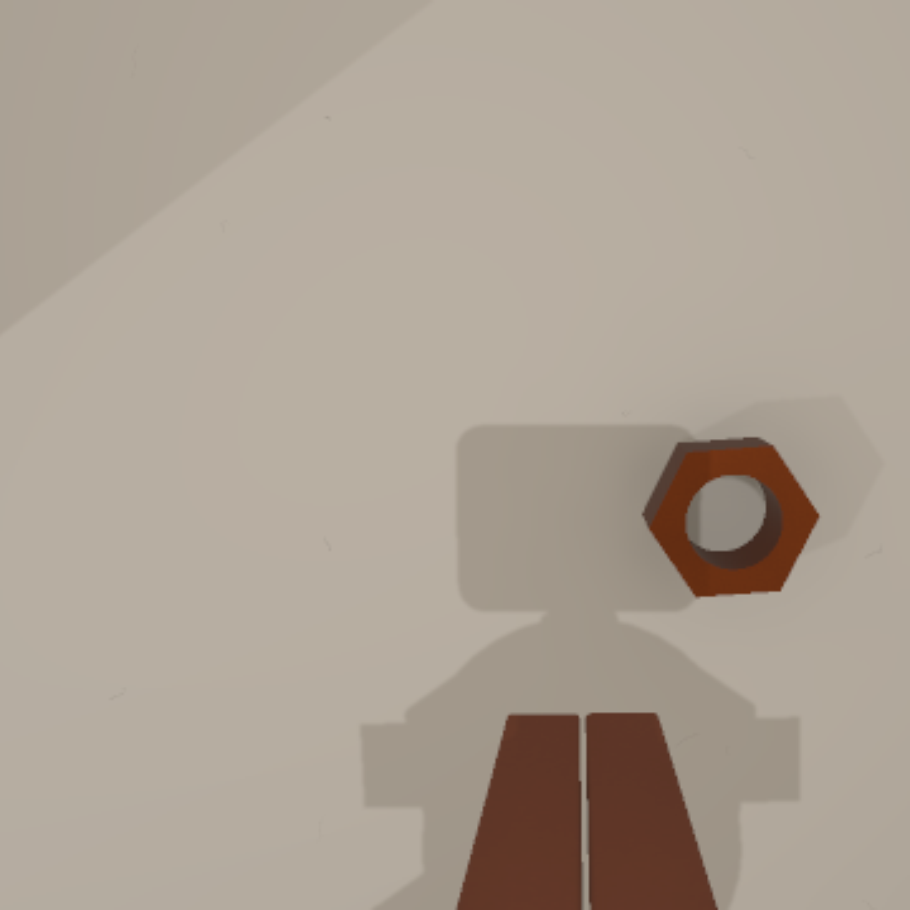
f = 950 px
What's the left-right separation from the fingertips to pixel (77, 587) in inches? 5 inches left
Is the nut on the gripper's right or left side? right
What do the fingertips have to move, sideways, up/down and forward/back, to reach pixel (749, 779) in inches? 2 inches right, then 2 inches down, then 5 inches forward
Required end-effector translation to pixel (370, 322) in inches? 2 inches left, then 2 inches up, then 5 inches forward
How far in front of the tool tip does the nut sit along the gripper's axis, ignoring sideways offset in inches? around 4 inches
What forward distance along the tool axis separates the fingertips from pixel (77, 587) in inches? around 5 inches
